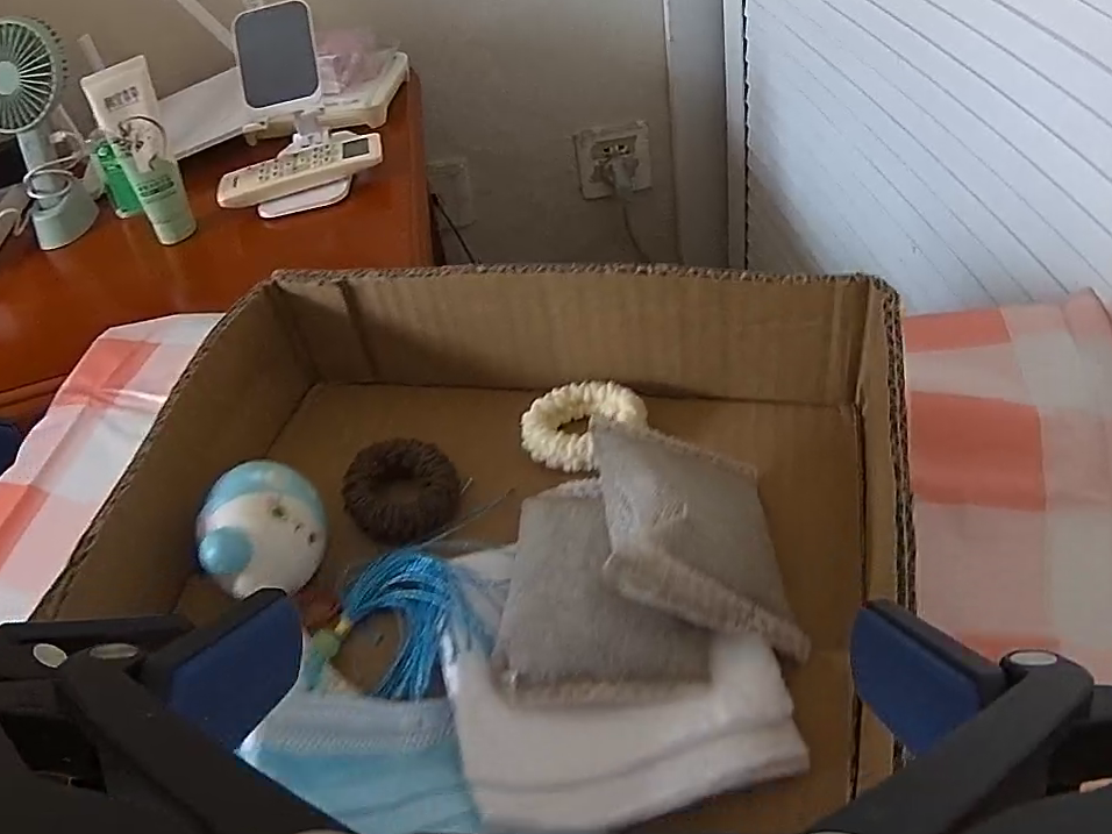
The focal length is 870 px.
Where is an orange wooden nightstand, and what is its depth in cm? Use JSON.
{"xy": [365, 211], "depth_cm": 63.5}
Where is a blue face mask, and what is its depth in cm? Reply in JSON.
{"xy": [365, 757], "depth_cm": 20.7}
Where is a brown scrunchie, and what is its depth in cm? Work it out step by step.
Pixel: (400, 490)
Endpoints: (343, 503), (464, 479)
Apparent span = sqrt((464 - 343)^2 + (503 - 479)^2) = 123 px
Physical span ≈ 4.7 cm
Depth = focal length * physical span / apparent span = 870 * 4.7 / 123 = 33.2 cm
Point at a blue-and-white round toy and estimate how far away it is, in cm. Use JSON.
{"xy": [261, 519], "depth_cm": 27.4}
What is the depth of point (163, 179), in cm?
60.8
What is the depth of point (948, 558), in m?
0.291
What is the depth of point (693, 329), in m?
0.329
